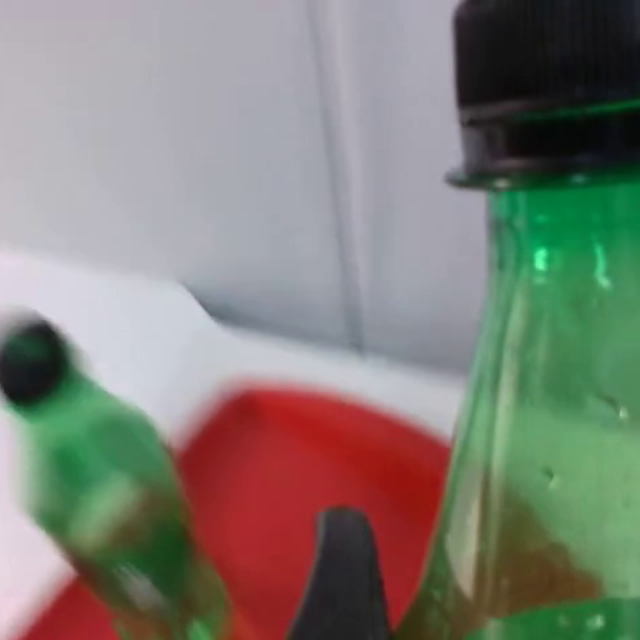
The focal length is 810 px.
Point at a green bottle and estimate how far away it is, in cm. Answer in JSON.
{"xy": [106, 496], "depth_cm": 30.6}
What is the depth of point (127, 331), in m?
0.589
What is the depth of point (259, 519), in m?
0.484
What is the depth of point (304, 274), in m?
0.551
